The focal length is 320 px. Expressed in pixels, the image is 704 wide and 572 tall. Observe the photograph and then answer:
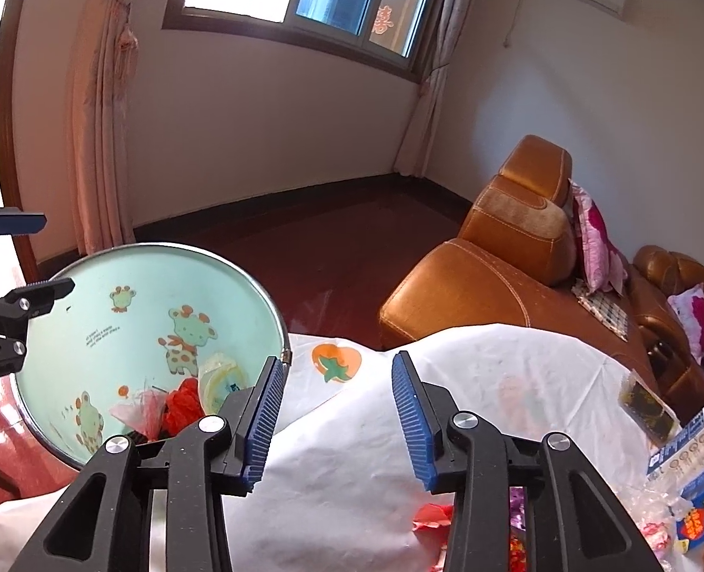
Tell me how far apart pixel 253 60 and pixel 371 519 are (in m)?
1.41

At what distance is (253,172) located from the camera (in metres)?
1.42

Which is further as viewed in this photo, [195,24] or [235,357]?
[195,24]

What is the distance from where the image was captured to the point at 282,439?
0.16m

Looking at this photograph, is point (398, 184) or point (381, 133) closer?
point (381, 133)

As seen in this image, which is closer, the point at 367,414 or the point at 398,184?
the point at 367,414

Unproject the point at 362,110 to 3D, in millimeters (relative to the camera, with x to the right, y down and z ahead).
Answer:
(77, -1059, 1760)

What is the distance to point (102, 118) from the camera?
1.995 ft

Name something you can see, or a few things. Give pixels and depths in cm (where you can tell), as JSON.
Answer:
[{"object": "white tablecloth", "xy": [339, 489], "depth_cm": 13.9}, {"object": "dark snack packet", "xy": [649, 404]}, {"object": "bin", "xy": [128, 273], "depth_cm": 26.4}, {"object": "orange leather sofa", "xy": [485, 278], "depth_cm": 87.3}]

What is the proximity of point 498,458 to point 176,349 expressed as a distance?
0.37m

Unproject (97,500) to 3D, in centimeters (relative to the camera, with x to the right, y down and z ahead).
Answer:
(-5.8, 5.1, 4.5)

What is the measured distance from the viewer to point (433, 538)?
131 millimetres

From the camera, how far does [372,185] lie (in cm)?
228.4

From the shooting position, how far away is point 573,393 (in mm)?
254

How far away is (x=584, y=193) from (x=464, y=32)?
180.6 cm

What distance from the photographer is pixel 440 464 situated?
68mm

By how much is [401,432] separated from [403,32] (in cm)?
244.8

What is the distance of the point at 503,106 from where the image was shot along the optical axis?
6.657 ft
